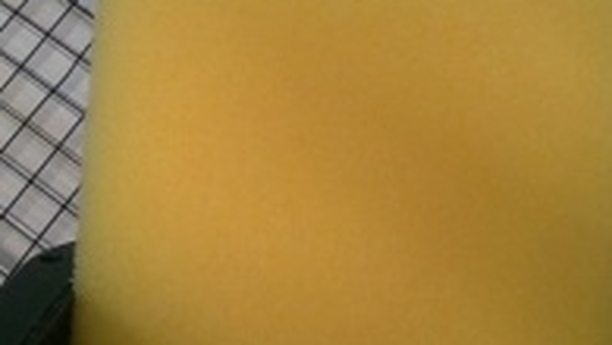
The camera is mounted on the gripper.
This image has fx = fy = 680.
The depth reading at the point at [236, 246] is 7.0 cm.
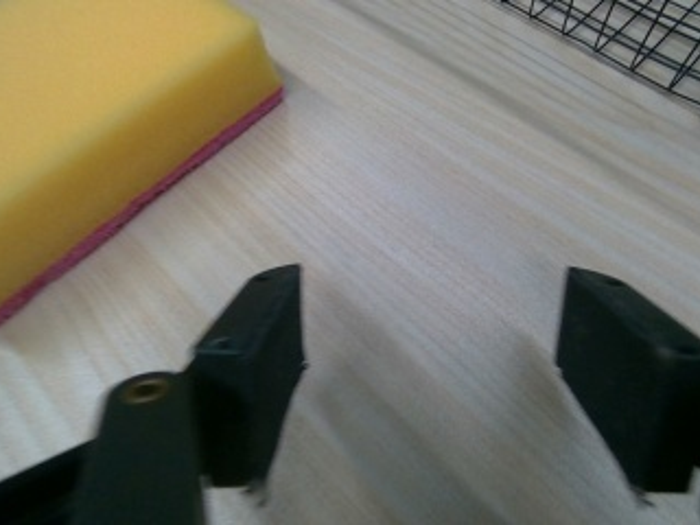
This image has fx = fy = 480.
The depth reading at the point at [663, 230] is 12.5 cm.
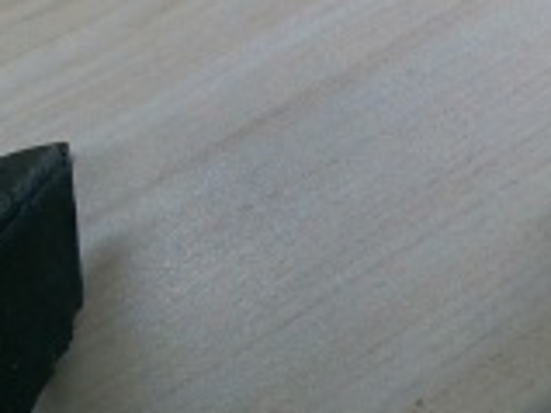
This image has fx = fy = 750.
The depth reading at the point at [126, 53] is 13.1 cm.
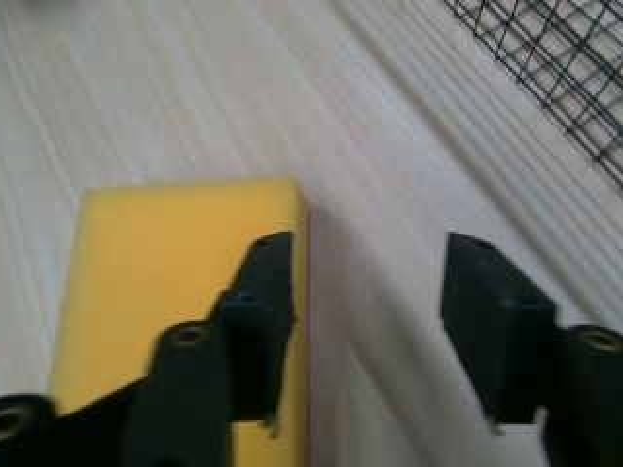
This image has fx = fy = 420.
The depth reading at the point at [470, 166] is 15.2 cm.
